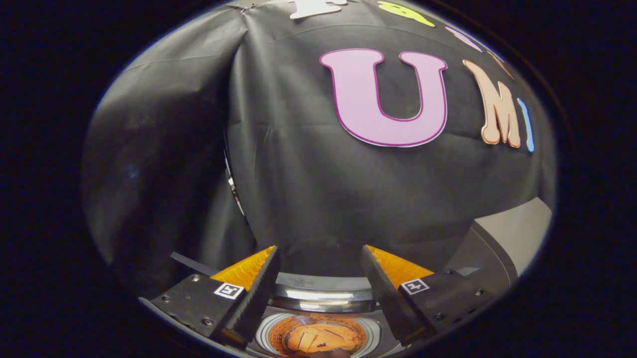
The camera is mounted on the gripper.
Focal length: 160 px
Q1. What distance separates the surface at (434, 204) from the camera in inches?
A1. approx. 11.1 inches

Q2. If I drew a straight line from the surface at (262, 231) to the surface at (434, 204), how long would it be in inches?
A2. approx. 16.0 inches

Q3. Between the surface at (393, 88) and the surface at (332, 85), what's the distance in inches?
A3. approx. 4.3 inches

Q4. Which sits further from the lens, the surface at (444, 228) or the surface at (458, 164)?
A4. the surface at (444, 228)

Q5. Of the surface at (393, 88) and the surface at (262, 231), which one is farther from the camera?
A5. the surface at (262, 231)

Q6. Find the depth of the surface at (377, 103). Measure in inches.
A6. approx. 9.0 inches

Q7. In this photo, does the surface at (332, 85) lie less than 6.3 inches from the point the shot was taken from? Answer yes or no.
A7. no

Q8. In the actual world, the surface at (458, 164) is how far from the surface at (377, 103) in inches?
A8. approx. 8.1 inches

